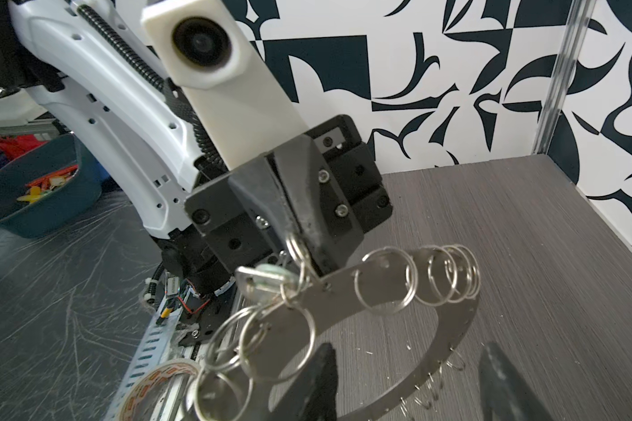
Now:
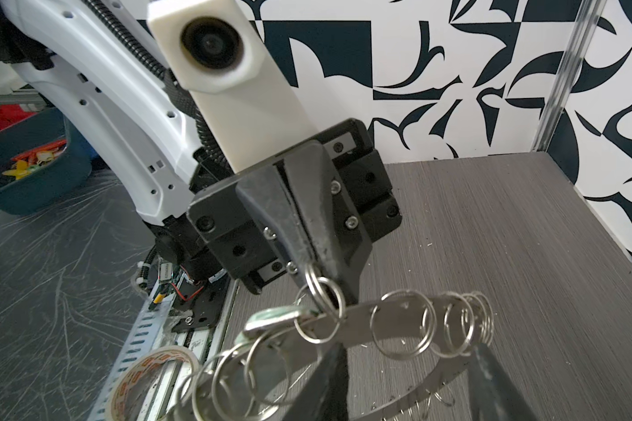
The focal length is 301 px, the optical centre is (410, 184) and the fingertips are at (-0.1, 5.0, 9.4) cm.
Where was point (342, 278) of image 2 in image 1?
[324, 248]
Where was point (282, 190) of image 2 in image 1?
[271, 176]
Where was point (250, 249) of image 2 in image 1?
[245, 242]
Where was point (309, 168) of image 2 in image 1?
[297, 155]
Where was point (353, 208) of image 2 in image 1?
[343, 197]
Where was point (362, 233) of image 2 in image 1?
[352, 221]
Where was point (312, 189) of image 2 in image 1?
[299, 172]
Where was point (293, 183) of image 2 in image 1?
[281, 170]
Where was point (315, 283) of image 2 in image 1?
[296, 249]
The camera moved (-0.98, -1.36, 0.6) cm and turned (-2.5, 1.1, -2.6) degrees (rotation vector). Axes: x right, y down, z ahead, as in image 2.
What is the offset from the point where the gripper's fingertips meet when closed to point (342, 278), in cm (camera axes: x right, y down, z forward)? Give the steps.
In image 1: (324, 248)
Lens distortion: small
Corrected for the turn = (324, 248) rotated by (2.5, -1.1, 2.6) degrees = (316, 231)
Parallax in y = 231 - 278 = -47 px
Pixels from centre = 231 - 184 = 47 px
Depth = (focal length × move down - pixels from centre × move ahead) / parallax = (301 × (-1.36) - 47 × 0.6) / (-47) = (-409.36 - 28.2) / (-47) = -437.56 / (-47) = 9.3 cm
Right of the camera ≈ -2.1 cm
Down from the camera ≈ 2.7 cm
Offset = (right, down, depth) - fingertips = (-2.1, 2.7, 9.3) - (-0.1, 5.0, 9.4) = (-2.0, -2.3, -0.1) cm
If I closed now, would that point be between the fingertips? no
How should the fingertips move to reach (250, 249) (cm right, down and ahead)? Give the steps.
In image 1: (245, 242)
Lens distortion: small
Corrected for the turn = (245, 242) rotated by (2.5, -1.1, 2.6) degrees = (236, 221)
Parallax in y = 221 - 249 = -28 px
Pixels from centre = 221 - 184 = 37 px
Depth = (focal length × move down - pixels from centre × move ahead) / parallax = (301 × (-1.36) - 37 × 0.6) / (-28) = (-409.36 - 22.2) / (-28) = -431.56 / (-28) = 15.4 cm
Right of the camera ≈ -8.2 cm
Down from the camera ≈ 3.1 cm
Offset = (right, down, depth) - fingertips = (-8.2, 3.1, 15.4) - (-0.1, 5.0, 9.4) = (-8.1, -1.9, 6.0) cm
If I closed now, would that point be between the fingertips? no
